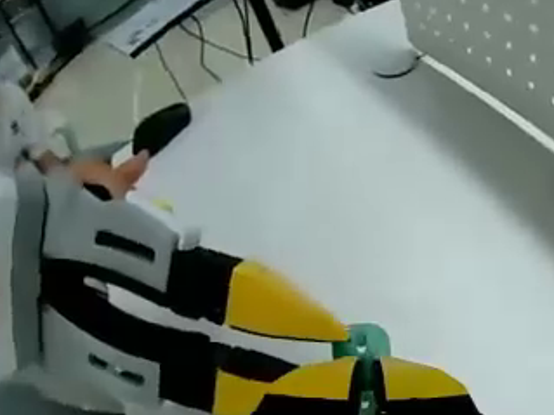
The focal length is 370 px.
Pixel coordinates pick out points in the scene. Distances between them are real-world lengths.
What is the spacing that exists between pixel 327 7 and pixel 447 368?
2955mm

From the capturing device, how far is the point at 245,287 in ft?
0.404

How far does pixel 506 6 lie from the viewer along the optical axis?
0.197m

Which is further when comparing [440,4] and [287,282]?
[440,4]

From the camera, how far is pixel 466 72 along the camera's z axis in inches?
11.87

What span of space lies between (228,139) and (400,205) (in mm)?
231

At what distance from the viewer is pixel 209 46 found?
2992 mm

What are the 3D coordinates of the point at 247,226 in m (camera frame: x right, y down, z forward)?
(-0.027, 0.017, 0.327)

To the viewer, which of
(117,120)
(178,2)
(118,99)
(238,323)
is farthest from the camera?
(118,99)

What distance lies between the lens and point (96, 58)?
479.2 centimetres

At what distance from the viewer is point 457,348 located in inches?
7.45

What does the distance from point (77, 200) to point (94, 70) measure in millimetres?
5268

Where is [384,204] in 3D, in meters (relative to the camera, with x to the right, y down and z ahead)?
(0.084, -0.002, 0.277)

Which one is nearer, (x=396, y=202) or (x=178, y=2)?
(x=396, y=202)

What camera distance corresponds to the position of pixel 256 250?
305 millimetres

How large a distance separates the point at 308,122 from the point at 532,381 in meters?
0.318

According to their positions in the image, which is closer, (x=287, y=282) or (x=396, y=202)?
(x=287, y=282)

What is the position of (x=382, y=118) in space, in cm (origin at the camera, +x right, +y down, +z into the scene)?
(10.1, -8.6, 33.8)

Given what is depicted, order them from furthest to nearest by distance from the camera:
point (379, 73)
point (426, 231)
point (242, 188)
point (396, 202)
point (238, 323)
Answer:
point (379, 73)
point (242, 188)
point (396, 202)
point (426, 231)
point (238, 323)

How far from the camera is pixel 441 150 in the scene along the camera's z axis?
284 millimetres

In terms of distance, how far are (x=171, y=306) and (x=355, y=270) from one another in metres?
0.158

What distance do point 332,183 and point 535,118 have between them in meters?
0.183

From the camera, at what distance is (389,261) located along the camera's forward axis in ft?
0.808
